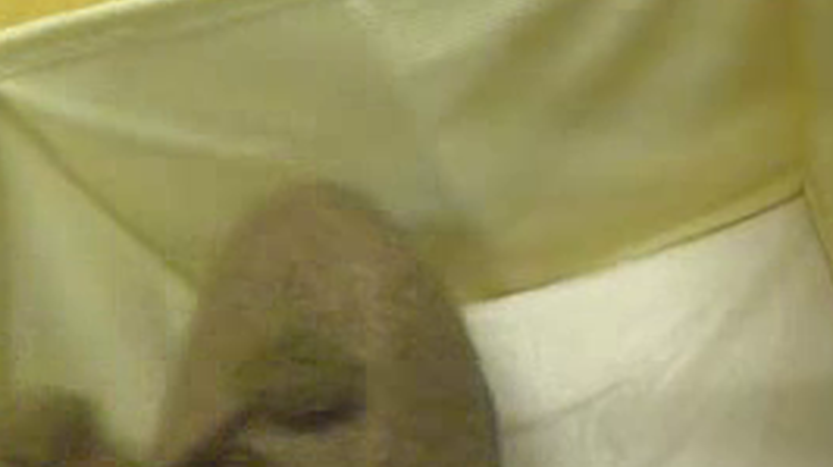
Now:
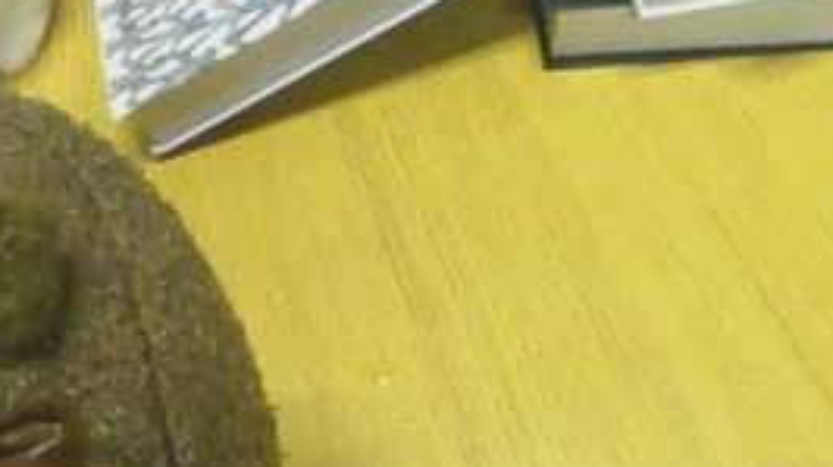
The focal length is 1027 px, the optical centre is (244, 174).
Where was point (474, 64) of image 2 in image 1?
out of view
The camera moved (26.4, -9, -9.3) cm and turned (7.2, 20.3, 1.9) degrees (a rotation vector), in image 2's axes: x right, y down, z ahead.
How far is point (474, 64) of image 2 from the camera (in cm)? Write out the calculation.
Match in image 1: out of view, so can't triangulate
Depth by eye ≈ 45.3 cm
